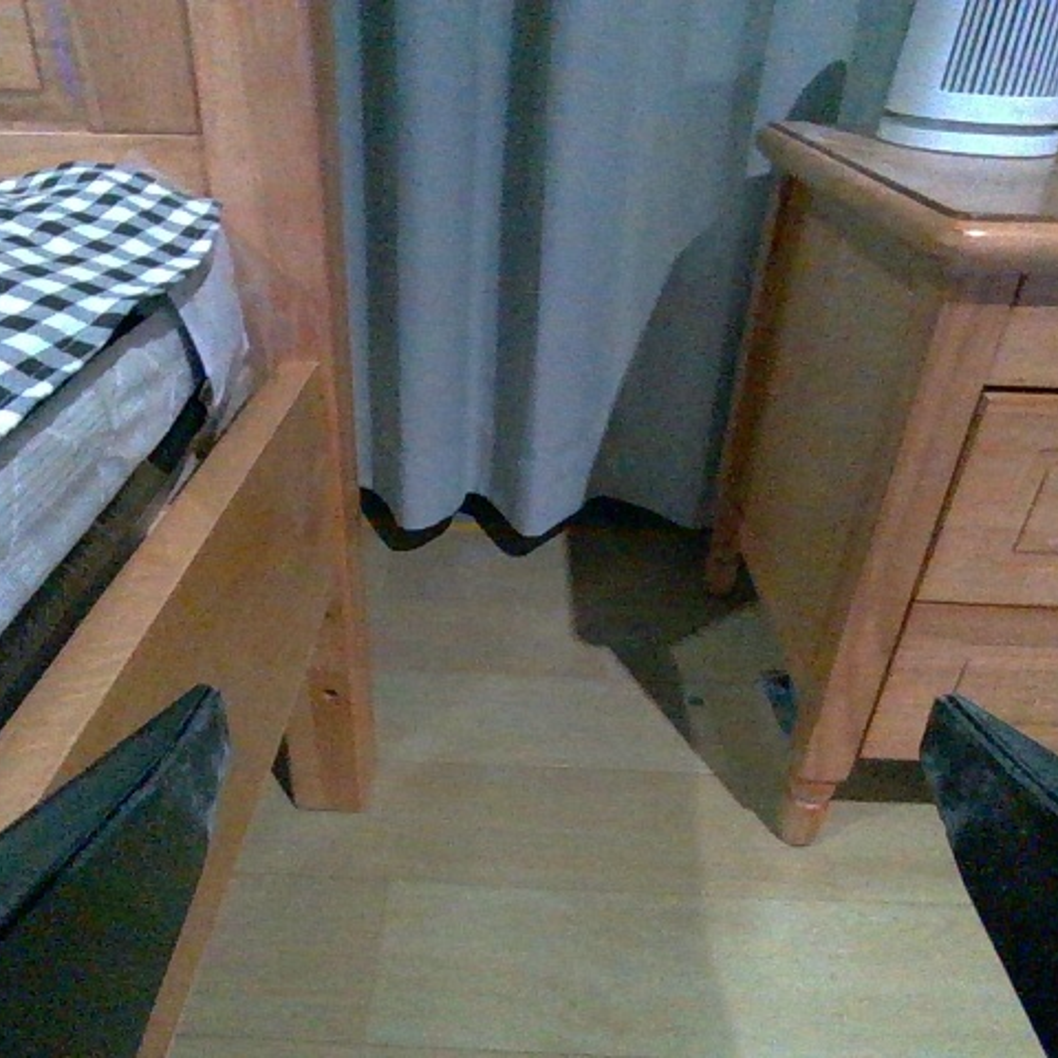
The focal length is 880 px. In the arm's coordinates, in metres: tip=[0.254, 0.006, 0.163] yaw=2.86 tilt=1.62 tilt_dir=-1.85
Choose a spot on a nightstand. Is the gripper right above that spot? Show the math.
Nightstand: at (937, 333)
Spot straight below the gripper: below the picture
Offset right in the picture ≈ 0.222 m
Offset up in the picture ≈ 0.369 m
Picture right, in the arm's axes = (cos(yaw), sin(yaw)) = (cos(2.86), sin(2.86)) = (-0.961, 0.278)
Picture up, in the arm's axes = (-sin(yaw), cos(yaw)) = (-0.278, -0.961)
Move = offset right * picture right + offset up * picture up = 0.222 * (-0.961, 0.278) + 0.369 * (-0.278, -0.961) = (-0.316, -0.293) m
Target = tip + move = (0.254, 0.006) + (-0.316, -0.293) = (-0.062, -0.287) m
Length of the move = sqrt((-0.316)^2 + (-0.293)^2) = 0.431 m
Lined up (within 0.02 m)? 0.431 >= 0.02, so no
